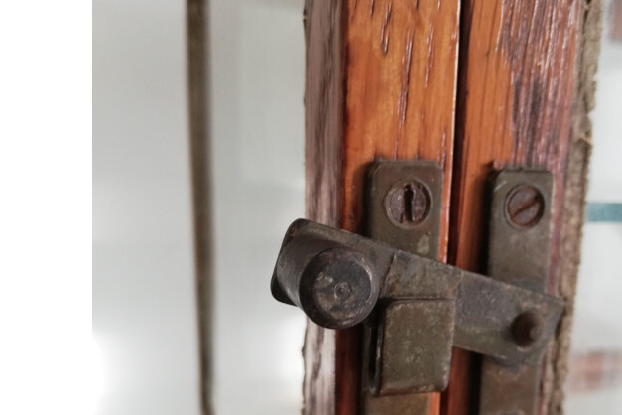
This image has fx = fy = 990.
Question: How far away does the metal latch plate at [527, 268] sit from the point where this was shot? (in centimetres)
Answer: About 17.0 centimetres from the camera.

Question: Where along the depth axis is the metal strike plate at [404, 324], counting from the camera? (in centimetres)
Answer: That's 15.6 centimetres.

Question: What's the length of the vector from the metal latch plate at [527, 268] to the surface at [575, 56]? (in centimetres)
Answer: Around 3.7 centimetres.

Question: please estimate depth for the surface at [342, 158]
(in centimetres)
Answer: Somewhere near 15.4 centimetres.

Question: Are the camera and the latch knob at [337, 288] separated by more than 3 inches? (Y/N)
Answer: Y

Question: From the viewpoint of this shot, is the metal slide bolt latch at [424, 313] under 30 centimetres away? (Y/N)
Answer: Y

